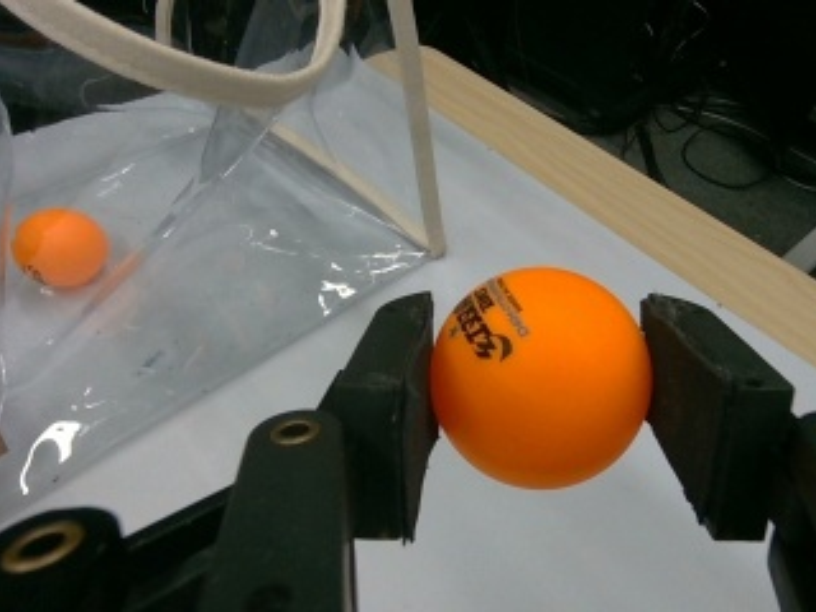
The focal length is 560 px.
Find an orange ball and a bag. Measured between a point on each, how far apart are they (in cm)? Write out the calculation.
Orange ball: pixel (59, 240), depth ≈ 27.4 cm
Bag: pixel (200, 291), depth ≈ 29.9 cm
Difference in the image plane ≈ 6.2 cm
Depth difference = 29.9 - 27.4 = 2.5 cm
Distance = √(difference in the image plane² + depth difference²) = √(6.2² + 2.5²) = 6.7 cm
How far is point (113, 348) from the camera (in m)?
0.271
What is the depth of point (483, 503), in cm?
23.8
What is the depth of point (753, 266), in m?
0.382
